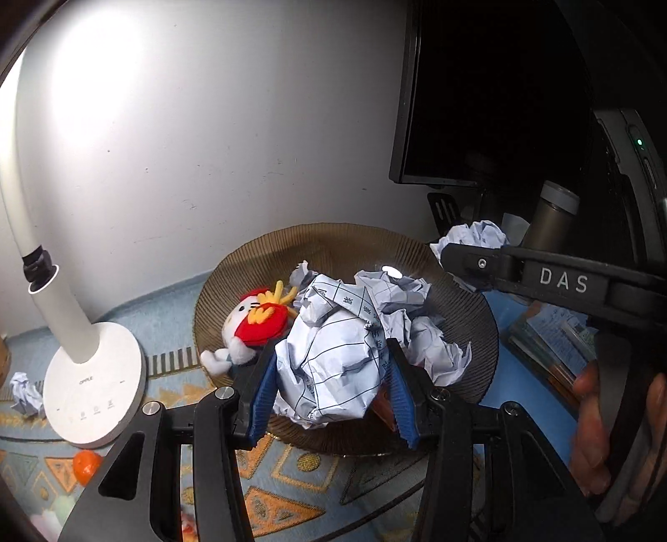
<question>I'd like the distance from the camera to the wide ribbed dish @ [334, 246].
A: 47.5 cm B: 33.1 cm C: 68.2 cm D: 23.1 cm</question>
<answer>B</answer>
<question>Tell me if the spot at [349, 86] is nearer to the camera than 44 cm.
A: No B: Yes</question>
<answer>B</answer>
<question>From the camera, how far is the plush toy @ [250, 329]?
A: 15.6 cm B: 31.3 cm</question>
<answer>A</answer>
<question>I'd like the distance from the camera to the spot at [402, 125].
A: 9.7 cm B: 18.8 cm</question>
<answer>B</answer>
